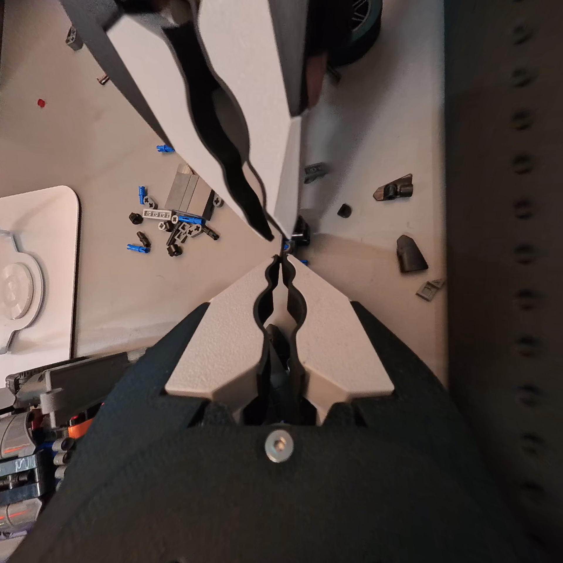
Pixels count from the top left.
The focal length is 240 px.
| measured depth of the table located at [374, 146] (metres) | 0.157 |
| estimated depth of pixel [419, 514] (metres) | 0.040 |
| pixel [52, 206] camera range (metres) | 0.257 |
| distance camera to pixel [71, 200] (metres) | 0.248 |
| camera range gap pixel [31, 127] over pixel [469, 48] (metres) | 0.154 |
| pixel [547, 371] depth (metres) | 0.108 |
| pixel [93, 242] depth value (metres) | 0.239 |
